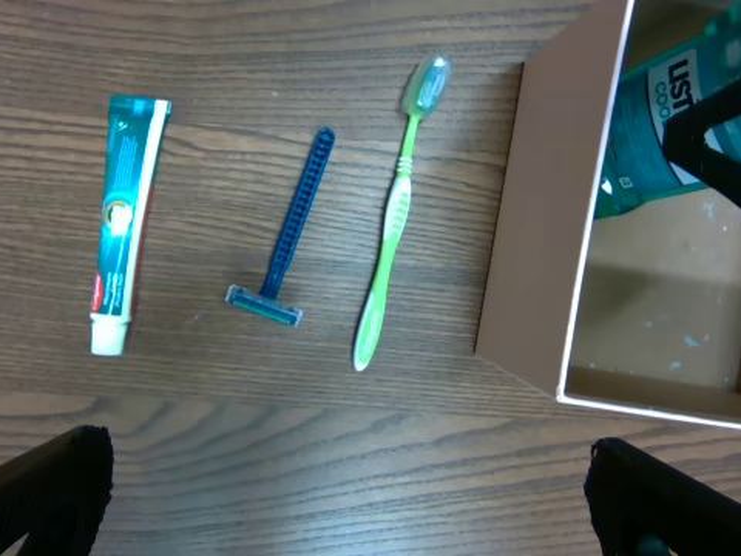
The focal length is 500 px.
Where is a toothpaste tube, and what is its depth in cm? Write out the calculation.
Location: (138, 115)
Edge pixels: (117, 353), (141, 98)
Apparent size = √((141 - 117)² + (353 - 98)²) = 256 px
True size ≈ 14.3 cm
Depth = focal length × true size / apparent size = 500 × 14.3 / 256 = 27.9 cm
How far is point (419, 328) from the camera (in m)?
0.31
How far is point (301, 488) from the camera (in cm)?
30.5
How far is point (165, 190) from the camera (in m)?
0.29
